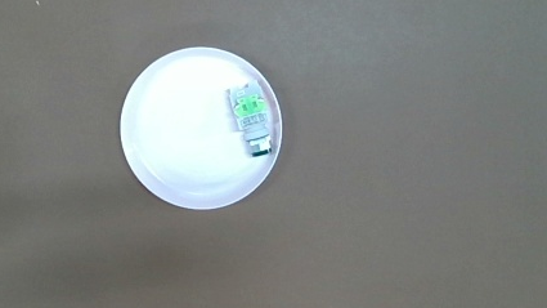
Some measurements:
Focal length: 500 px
Measured side to side, is the plate larger than 9 cm? (yes/no)
Yes

